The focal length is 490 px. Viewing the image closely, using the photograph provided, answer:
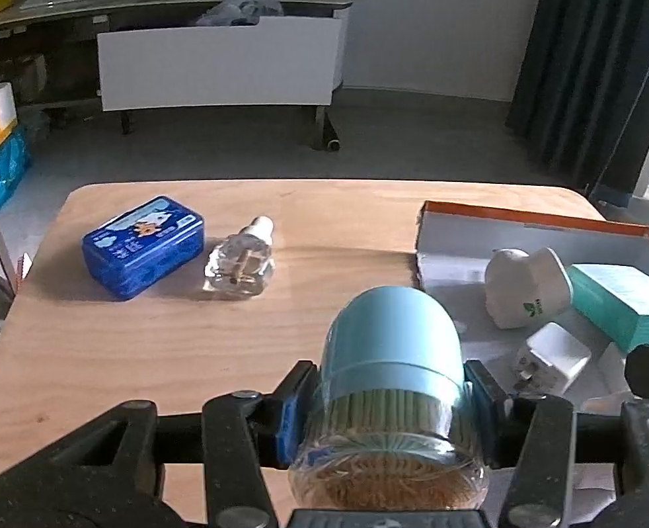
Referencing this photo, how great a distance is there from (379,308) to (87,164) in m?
1.31

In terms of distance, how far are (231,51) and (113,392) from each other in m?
0.96

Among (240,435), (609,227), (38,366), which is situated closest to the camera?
(240,435)

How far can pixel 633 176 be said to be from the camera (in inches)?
46.62

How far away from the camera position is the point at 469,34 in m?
1.49

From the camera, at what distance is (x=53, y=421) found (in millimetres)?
252

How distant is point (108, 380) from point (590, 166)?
1.32m

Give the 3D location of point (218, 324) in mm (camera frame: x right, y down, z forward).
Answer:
(-72, 40, 327)

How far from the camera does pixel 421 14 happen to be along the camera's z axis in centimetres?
144.3

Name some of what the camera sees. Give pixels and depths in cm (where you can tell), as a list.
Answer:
- glass bottle [239,263]
- wooden table [142,350]: 30.3 cm
- toothpick jar [388,404]: 10.8 cm
- blue tin [142,245]: 33.7 cm

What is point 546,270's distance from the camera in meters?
0.30

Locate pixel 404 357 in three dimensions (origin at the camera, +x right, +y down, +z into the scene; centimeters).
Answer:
(1.9, 2.3, 11.9)

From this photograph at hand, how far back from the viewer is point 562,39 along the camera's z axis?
1.25 metres

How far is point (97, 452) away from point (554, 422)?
0.290ft

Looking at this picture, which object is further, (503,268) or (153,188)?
(153,188)

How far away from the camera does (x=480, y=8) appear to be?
1426 millimetres

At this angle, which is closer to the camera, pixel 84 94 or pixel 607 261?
pixel 607 261

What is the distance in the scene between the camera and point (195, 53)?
104.5cm
